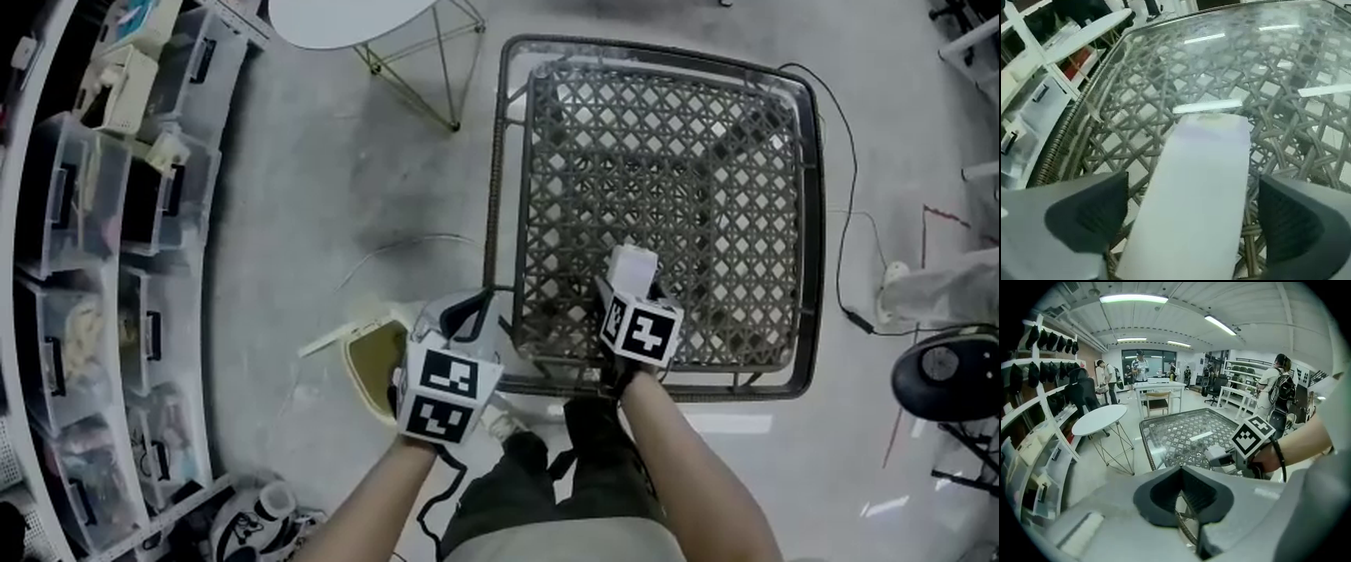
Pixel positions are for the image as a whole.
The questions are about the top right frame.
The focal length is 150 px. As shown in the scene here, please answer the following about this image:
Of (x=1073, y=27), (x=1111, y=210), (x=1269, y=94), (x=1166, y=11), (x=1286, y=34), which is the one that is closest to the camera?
(x=1111, y=210)

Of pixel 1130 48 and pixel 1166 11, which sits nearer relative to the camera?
pixel 1130 48

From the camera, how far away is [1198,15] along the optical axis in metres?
0.33

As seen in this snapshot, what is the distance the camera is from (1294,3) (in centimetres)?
23.3

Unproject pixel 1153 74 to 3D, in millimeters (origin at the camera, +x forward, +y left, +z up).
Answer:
(259, 41, 114)

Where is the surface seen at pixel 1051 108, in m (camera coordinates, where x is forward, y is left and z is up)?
(1.162, 1.083, 0.215)

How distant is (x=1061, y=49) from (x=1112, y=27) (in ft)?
1.14

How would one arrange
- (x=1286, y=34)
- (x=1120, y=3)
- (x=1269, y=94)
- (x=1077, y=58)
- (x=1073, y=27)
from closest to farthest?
(x=1269, y=94)
(x=1286, y=34)
(x=1073, y=27)
(x=1077, y=58)
(x=1120, y=3)

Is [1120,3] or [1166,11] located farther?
[1166,11]

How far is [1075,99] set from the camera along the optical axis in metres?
1.43

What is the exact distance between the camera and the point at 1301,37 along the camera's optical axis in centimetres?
18.5

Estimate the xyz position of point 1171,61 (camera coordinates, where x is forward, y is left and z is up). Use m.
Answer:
(0.261, 0.011, 0.144)

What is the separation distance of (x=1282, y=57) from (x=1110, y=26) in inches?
23.91

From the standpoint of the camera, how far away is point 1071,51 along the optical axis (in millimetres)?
475

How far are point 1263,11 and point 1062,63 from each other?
6.492 ft

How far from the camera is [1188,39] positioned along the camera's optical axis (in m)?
0.28

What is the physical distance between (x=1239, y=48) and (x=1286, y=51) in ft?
0.27

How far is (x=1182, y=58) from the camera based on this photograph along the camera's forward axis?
0.26 meters

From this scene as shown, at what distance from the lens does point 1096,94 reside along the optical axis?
0.917 feet

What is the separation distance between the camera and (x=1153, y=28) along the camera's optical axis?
362 millimetres

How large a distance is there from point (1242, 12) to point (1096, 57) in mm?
1954

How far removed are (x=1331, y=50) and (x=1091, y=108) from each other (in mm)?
436

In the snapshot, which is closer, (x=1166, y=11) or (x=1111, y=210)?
(x=1111, y=210)
